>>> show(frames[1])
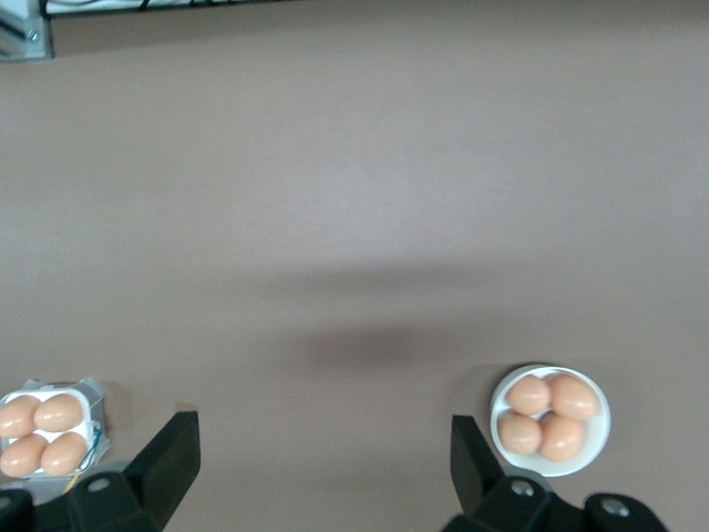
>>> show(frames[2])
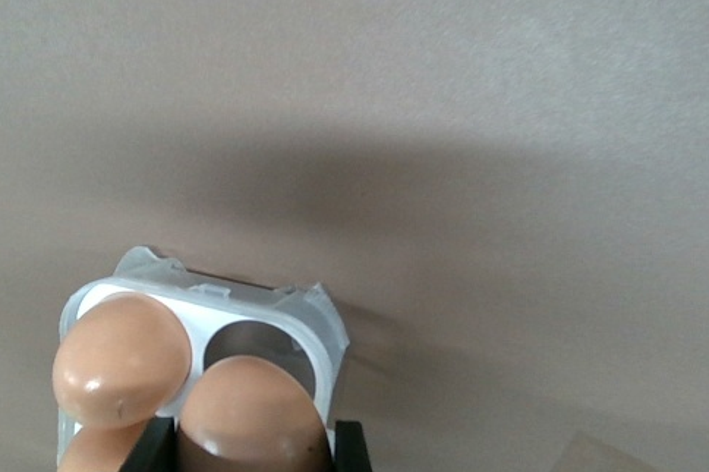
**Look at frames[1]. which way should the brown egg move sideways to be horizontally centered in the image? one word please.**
left

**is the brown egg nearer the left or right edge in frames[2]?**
left

